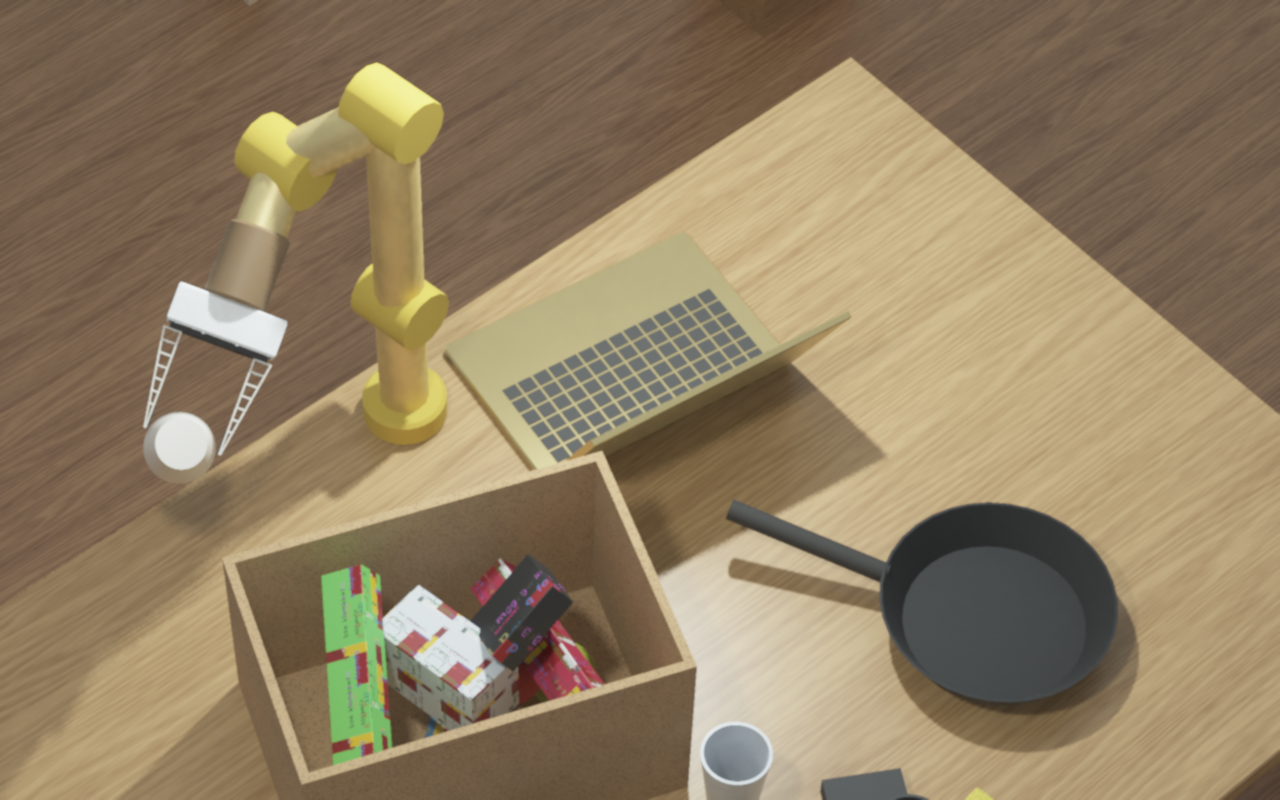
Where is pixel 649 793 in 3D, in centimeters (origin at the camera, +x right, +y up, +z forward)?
(0.9, -38.2, 324.6)

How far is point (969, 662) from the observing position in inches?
132.05

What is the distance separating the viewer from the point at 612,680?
333.2 cm

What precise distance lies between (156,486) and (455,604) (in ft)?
3.781

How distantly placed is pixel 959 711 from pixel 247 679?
0.704 metres

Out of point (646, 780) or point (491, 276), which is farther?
point (491, 276)

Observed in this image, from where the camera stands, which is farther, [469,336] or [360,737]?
[469,336]

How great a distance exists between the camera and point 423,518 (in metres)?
3.197

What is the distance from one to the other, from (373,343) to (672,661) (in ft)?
4.900

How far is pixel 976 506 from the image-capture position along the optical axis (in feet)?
11.222

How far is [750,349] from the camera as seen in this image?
3575 mm

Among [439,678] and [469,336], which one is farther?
[469,336]

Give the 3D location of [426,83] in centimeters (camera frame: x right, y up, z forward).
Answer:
(-30.8, 45.7, 483.0)

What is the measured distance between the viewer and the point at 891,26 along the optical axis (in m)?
4.922

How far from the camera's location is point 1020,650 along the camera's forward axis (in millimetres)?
3364

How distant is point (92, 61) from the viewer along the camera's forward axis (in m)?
4.839

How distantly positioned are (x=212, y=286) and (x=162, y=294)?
1431mm
